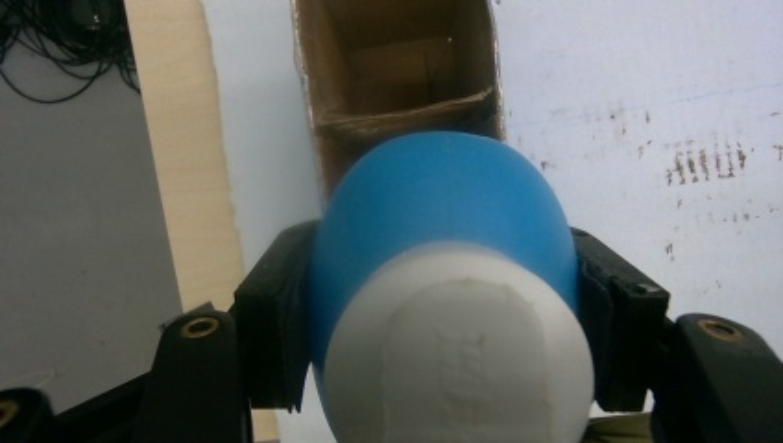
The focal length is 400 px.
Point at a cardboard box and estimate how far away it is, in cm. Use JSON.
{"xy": [397, 56], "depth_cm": 37.1}
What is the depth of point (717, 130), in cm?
36.7
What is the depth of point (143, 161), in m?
1.103
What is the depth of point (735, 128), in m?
0.366
